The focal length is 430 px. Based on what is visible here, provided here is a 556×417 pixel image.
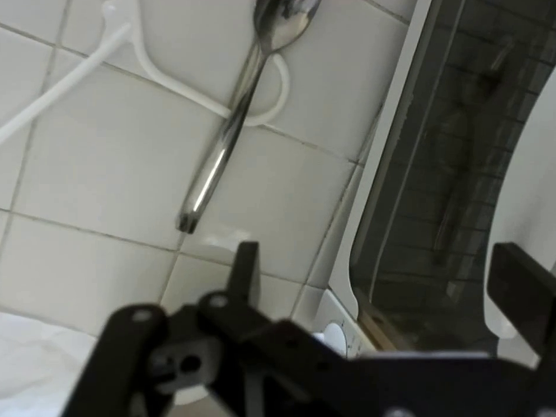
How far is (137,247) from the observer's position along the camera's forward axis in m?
0.323

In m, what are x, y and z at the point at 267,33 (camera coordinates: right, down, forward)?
(-0.007, -0.114, 0.283)

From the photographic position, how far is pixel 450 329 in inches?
11.88

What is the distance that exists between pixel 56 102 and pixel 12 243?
100 mm

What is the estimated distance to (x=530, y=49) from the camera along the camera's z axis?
28.9 centimetres

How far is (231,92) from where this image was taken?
30.5 centimetres

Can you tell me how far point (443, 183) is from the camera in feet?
1.207

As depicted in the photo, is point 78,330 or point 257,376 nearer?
point 257,376

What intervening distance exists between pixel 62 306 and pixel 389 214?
0.245 meters

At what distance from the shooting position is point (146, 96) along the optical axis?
29.1 centimetres

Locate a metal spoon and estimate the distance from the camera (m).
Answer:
(224, 137), 0.308 m

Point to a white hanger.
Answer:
(23, 116)

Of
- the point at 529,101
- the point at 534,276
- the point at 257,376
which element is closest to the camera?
the point at 257,376

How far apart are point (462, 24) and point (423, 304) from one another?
197 mm

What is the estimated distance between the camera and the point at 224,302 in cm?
11.6

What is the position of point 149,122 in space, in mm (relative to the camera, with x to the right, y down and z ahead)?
(-87, -59, 297)

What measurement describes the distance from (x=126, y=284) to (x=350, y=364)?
279mm

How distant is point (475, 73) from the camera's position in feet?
0.910
